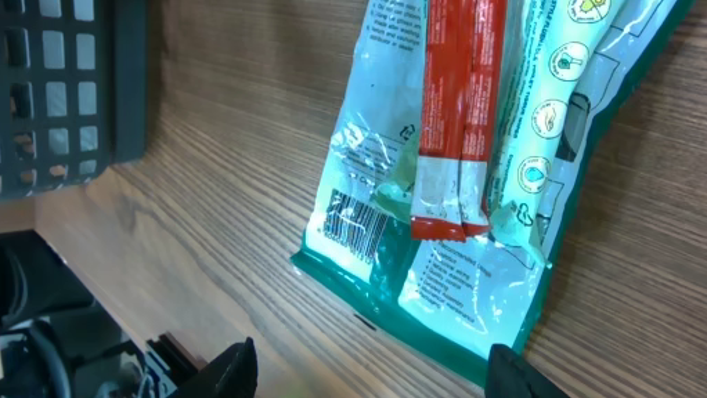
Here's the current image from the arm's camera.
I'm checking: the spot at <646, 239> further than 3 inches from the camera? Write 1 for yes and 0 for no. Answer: 1
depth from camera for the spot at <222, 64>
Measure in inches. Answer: 13
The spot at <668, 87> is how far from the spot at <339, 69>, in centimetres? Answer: 16
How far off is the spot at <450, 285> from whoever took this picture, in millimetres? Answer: 215
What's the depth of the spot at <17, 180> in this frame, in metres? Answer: 0.35
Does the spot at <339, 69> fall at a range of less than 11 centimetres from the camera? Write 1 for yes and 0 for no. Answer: 0
